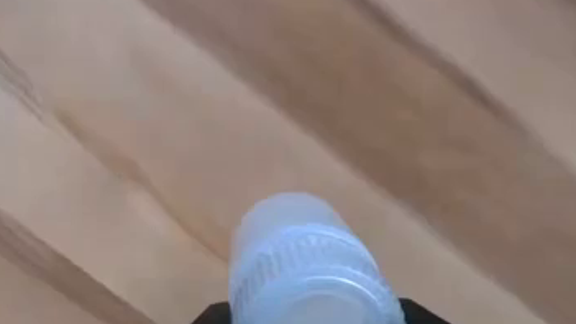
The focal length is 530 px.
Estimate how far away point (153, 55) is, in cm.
17.2
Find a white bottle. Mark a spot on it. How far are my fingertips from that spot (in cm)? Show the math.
Where the fingertips would meet: pixel (316, 321), depth ≈ 10.9 cm
White bottle: pixel (317, 316), depth ≈ 8.7 cm
Forward = object depth − fingertip depth = 8.7 − 10.9 = -2.2 cm
Right of the fingertips ≈ -0.2 cm
Down from the fingertips ≈ -0.5 cm
Total distance = √(forward² + right² + down²) = √((-2.2)² + (-0.2)² + (-0.5)²) = 2.3 cm
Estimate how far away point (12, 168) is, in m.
0.18
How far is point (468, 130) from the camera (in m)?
0.17
